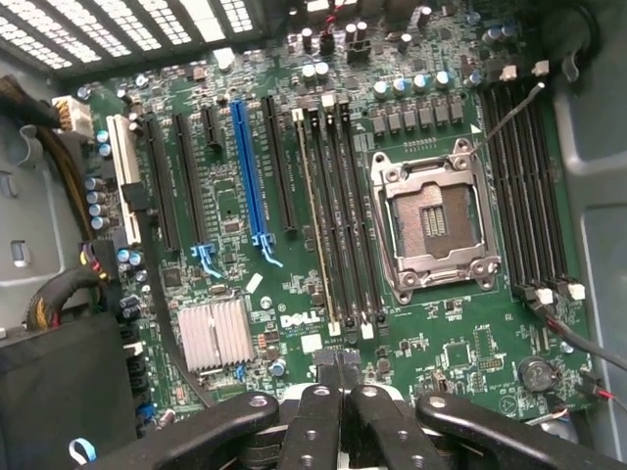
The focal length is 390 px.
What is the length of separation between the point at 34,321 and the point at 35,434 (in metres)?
0.058

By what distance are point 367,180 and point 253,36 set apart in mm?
124

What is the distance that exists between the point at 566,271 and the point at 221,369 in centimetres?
24.1

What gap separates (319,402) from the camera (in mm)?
102

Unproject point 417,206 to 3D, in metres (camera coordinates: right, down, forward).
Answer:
(0.070, -0.022, 0.258)

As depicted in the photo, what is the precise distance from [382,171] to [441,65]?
8.4 cm

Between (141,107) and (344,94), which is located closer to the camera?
(344,94)

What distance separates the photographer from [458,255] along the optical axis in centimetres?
25.5

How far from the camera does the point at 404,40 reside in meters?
0.248

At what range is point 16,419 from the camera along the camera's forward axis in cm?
16.1

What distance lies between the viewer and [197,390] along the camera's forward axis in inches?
10.24

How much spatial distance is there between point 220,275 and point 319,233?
0.243 ft

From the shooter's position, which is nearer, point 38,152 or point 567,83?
point 38,152

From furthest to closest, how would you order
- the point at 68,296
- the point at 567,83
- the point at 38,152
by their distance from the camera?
1. the point at 567,83
2. the point at 38,152
3. the point at 68,296

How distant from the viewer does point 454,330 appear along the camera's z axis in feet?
0.858

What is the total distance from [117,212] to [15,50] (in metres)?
0.110

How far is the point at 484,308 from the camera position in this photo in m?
0.260

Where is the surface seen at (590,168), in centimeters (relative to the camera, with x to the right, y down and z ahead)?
(17.3, -4.4, 23.8)

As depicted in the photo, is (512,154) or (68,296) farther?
(512,154)

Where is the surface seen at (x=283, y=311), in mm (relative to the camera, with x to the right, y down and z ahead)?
(-20, 50, 265)

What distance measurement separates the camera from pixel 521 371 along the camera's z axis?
0.256 metres

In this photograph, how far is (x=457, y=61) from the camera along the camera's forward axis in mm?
258

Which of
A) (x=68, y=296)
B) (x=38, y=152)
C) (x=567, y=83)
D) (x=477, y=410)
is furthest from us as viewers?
(x=567, y=83)
